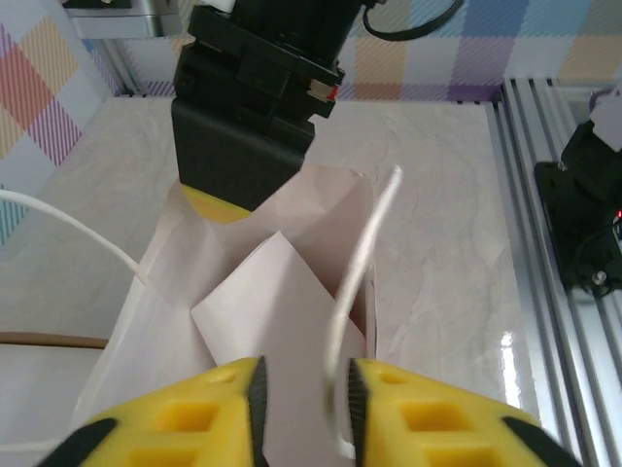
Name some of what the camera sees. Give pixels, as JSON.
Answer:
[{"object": "white cord handle", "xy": [364, 253]}]

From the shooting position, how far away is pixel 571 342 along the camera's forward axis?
404 mm

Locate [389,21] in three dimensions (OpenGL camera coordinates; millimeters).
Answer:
(139, 354, -629)

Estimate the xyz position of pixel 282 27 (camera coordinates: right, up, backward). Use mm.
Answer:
(-9, 83, -152)

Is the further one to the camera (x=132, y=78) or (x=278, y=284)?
(x=132, y=78)

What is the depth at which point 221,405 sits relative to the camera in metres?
0.07

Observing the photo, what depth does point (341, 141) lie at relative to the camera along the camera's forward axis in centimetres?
61.8

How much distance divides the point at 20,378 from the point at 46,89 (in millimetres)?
458

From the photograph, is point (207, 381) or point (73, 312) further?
point (73, 312)

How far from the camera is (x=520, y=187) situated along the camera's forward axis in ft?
1.76

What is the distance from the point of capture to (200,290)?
26.1 centimetres

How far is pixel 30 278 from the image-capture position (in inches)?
20.27

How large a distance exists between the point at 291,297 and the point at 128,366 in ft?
0.36

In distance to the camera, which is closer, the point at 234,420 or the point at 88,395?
the point at 234,420

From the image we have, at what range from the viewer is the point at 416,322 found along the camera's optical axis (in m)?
0.43

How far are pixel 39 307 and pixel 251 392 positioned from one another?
0.53m

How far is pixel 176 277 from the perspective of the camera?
0.23 meters

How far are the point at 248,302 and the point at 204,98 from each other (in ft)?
0.46
